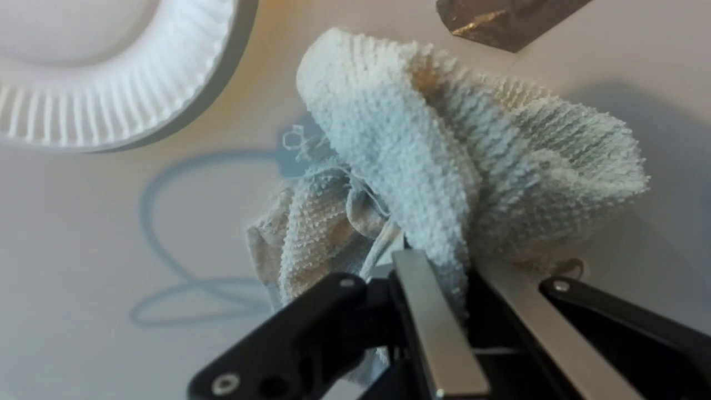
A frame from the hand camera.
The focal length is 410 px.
<question>The towel seen at [383, 121] closer than 32cm to the lens? Write 1 for yes and 0 for no.</question>
<answer>1</answer>
<question>The towel seen at [383, 121] to pixel [412, 358], how far? Tell me briefly.</question>
<answer>Straight line: 7.1cm.</answer>
<question>What's the depth to pixel [177, 78]? Tell me briefly.</question>
<answer>20.2cm.</answer>
